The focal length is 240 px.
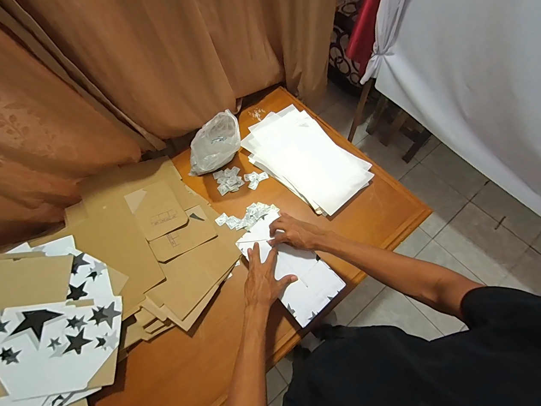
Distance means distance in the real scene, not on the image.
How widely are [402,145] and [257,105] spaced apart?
1174mm

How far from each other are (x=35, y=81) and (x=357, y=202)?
0.874 meters

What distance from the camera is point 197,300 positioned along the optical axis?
0.664m

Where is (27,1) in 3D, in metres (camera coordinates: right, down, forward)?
(-0.398, -0.330, 0.390)

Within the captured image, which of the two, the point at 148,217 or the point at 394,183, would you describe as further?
the point at 394,183

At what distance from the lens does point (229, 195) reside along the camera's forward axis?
0.847 meters

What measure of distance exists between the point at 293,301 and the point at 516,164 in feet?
2.910

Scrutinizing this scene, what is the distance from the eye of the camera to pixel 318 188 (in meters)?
0.821

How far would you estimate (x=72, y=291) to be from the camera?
0.639 m

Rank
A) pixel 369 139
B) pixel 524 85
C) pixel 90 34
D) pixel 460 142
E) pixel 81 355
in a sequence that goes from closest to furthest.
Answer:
1. pixel 90 34
2. pixel 81 355
3. pixel 524 85
4. pixel 460 142
5. pixel 369 139

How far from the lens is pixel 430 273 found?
409mm

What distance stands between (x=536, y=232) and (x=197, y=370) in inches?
76.98

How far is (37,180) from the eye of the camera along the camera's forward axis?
650 mm

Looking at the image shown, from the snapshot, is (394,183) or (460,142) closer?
(394,183)

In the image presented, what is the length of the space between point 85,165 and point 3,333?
1.522ft

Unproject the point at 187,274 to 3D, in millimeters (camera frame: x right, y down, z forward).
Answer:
(-241, 209, 693)

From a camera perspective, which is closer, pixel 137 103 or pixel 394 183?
pixel 137 103

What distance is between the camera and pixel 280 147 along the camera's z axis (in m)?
0.896

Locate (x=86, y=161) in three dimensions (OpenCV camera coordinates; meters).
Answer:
(-0.556, -0.125, 0.718)

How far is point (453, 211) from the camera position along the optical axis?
1.547 m

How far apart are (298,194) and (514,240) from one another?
57.95 inches

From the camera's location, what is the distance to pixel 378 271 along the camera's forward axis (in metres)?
0.470

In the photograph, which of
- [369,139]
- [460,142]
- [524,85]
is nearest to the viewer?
[524,85]
